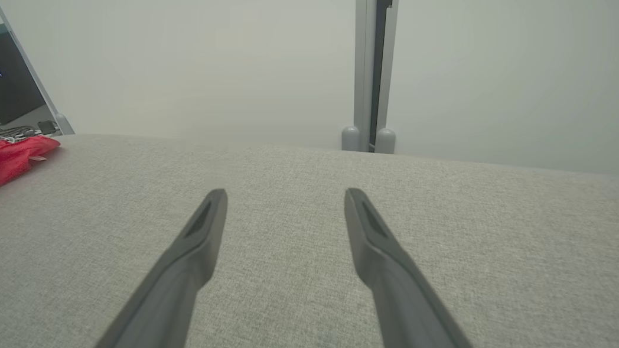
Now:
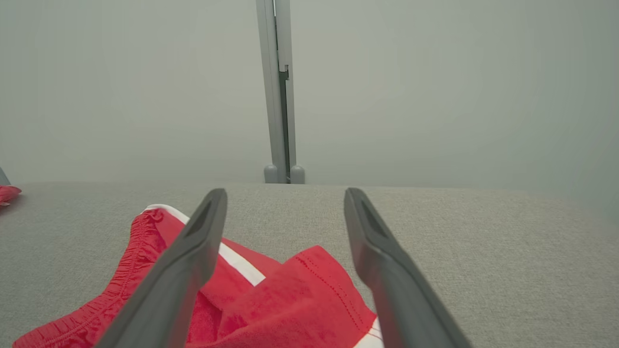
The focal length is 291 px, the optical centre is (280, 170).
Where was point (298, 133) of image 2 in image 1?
[394, 86]
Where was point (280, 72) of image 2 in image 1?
out of view
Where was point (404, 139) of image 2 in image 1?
[554, 99]
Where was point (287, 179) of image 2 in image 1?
[370, 145]
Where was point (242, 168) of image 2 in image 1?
[314, 129]
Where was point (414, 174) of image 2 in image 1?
[558, 151]
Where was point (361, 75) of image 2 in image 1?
[505, 0]
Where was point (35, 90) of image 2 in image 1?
[91, 32]
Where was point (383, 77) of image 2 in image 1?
[540, 3]
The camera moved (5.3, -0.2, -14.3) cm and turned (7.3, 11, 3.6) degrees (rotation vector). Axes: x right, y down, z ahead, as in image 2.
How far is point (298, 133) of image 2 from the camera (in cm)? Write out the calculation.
Match in image 1: (394, 86)
Lens distortion: small
With the camera's turn undone = (394, 86) rotated by (-7.3, -11, -3.6) degrees = (327, 124)
Shift in x = 327 − 298 = 29 px
Pixels from centre = 327 − 280 = 47 px
Depth = (focal length × move right − pixels from centre × move ahead) ÷ shift = (291 × 5.3 − 47 × (-14.3)) ÷ 29 = (1542.3 − (-672.1)) ÷ 29 = 2214.4 ÷ 29 = 76.4 cm
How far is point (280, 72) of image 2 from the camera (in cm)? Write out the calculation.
Match in image 1: out of view, so can't triangulate
Estimated depth ≈ 69.4 cm
